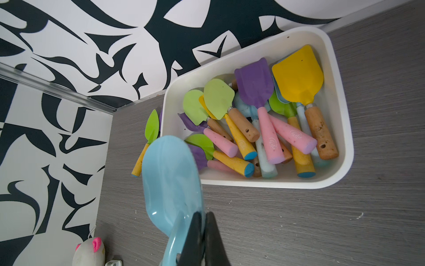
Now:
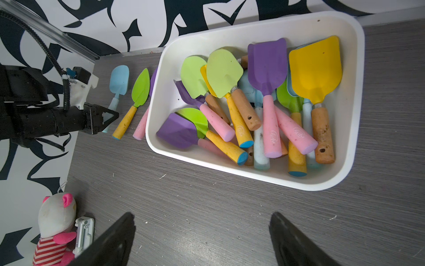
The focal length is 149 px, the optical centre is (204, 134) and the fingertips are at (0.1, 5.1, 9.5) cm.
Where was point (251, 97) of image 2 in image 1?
[247, 113]
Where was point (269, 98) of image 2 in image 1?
[262, 109]
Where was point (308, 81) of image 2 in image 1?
[295, 87]
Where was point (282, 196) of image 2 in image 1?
[299, 202]
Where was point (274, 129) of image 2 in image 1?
[272, 136]
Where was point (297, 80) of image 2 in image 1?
[285, 88]
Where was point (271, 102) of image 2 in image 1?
[265, 112]
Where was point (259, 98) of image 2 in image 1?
[254, 112]
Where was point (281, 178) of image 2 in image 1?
[291, 181]
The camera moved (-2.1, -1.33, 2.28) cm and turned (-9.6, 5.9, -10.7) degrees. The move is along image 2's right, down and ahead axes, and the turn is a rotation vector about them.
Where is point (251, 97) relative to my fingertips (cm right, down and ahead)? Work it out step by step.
Same point in image 1: (247, 113)
Lens distortion: small
Corrected for the turn = (247, 113) rotated by (9.6, -5.9, 10.7) degrees = (237, 95)
Parallax in x = 237 - 251 = -14 px
Pixels from centre = 237 - 204 = 33 px
Depth = (focal length · move right - pixels from centre · move ahead) / parallax = (149 · (-2.1) - 33 · 2.28) / (-14) = (-312.9 - 75.24) / (-14) = -388.14 / (-14) = 27.7 cm
Right of the camera ≈ 8.8 cm
Down from the camera ≈ -6.3 cm
From the fingertips = (right, down, depth) - fingertips = (8.8, -6.3, 27.7) - (0.1, 5.1, 9.5) = (8.7, -11.4, 18.2) cm
Between the fingers? no
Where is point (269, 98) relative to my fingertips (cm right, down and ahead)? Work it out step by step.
Same point in image 1: (262, 109)
Lens distortion: small
Corrected for the turn = (262, 109) rotated by (9.6, -5.9, 10.7) degrees = (253, 94)
Parallax in x = 253 - 269 = -16 px
Pixels from centre = 253 - 204 = 49 px
Depth = (focal length · move right - pixels from centre · move ahead) / parallax = (149 · (-2.1) - 49 · 2.28) / (-16) = (-312.9 - 111.72) / (-16) = -424.62 / (-16) = 26.5 cm
Right of the camera ≈ 11.6 cm
Down from the camera ≈ -6.0 cm
From the fingertips = (right, down, depth) - fingertips = (11.6, -6.0, 26.5) - (0.1, 5.1, 9.5) = (11.5, -11.1, 17.0) cm
Between the fingers? no
